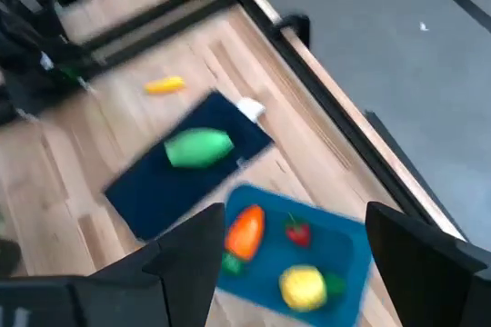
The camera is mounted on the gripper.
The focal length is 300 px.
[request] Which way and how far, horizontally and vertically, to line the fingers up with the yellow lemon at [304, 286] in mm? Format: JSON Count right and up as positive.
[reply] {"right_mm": 27, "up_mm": -196}
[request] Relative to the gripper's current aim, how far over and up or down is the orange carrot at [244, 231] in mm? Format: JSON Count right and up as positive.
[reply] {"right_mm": -46, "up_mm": -159}
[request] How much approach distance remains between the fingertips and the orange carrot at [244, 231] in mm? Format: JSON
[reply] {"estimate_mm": 230}
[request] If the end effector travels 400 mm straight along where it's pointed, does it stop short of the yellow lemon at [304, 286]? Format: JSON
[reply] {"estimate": false}
